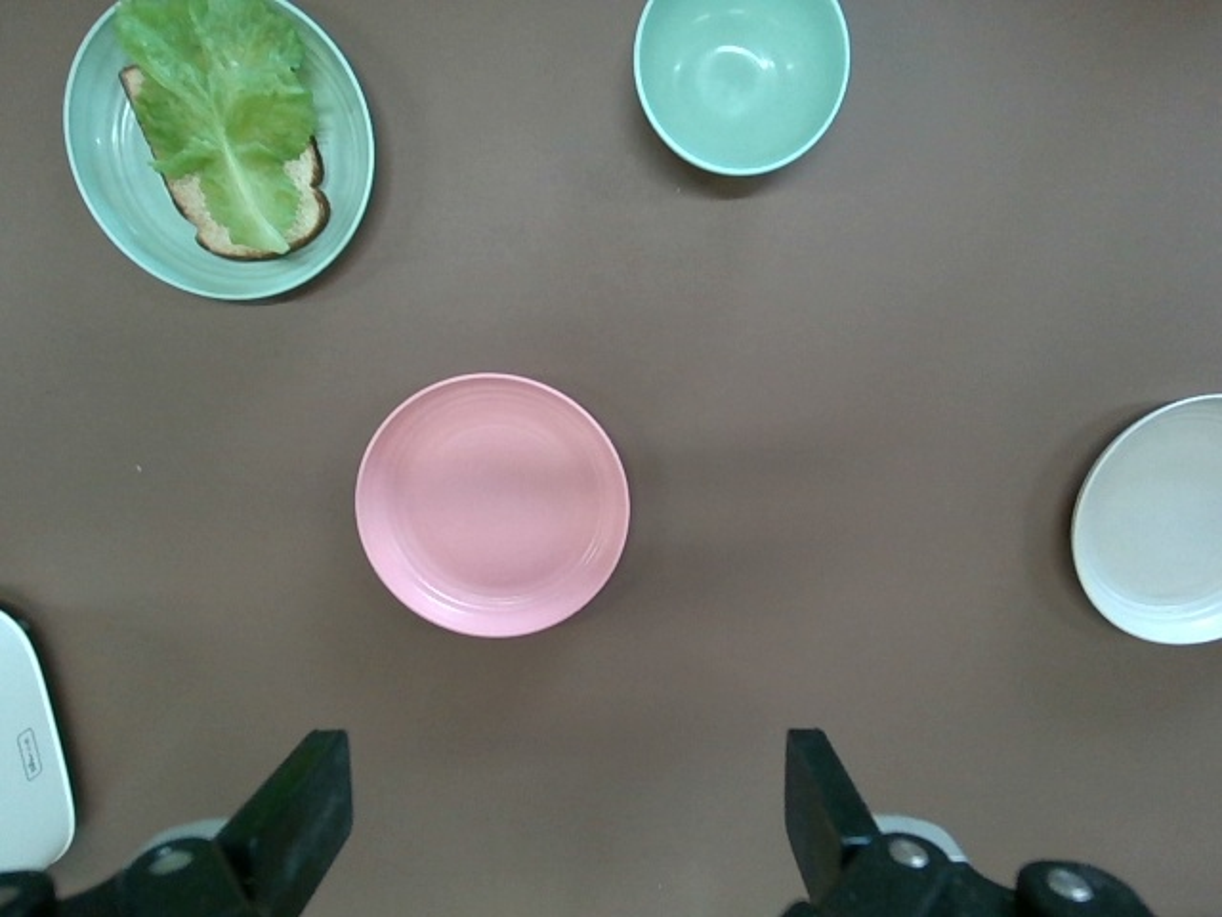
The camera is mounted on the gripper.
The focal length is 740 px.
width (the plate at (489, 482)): 0.197 metres
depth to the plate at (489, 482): 0.558 metres
